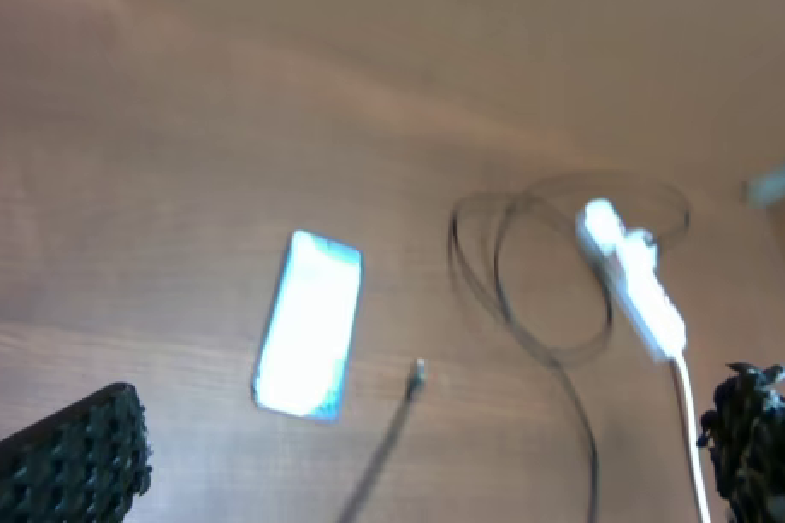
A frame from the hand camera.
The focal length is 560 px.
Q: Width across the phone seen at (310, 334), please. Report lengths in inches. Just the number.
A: 3.0
